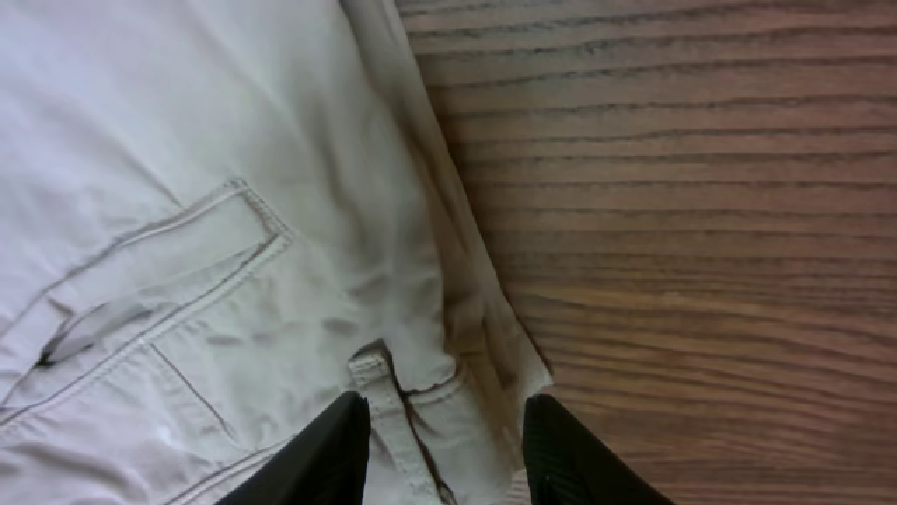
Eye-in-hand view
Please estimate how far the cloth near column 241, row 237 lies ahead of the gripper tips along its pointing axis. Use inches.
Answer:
Roughly 3.3 inches.
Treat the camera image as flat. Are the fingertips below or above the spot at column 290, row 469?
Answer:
Above.
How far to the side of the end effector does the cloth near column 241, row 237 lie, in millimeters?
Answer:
Left by 76 millimeters.
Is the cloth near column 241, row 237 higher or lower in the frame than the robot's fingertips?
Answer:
Higher.
